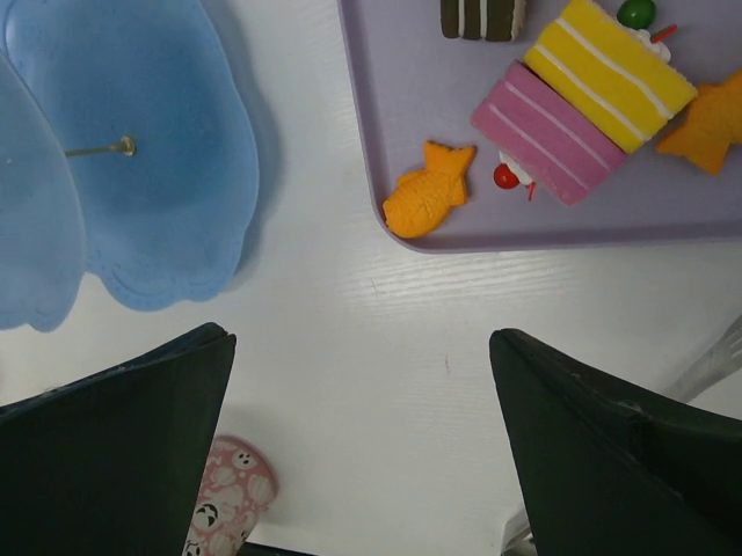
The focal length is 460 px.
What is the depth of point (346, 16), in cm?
24.2
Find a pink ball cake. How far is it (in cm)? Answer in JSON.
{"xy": [565, 155], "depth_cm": 20.5}
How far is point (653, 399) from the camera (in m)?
0.083
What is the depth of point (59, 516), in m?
0.068
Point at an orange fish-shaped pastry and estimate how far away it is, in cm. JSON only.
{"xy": [426, 196], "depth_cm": 25.1}
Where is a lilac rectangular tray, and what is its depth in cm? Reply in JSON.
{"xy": [421, 81], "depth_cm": 24.5}
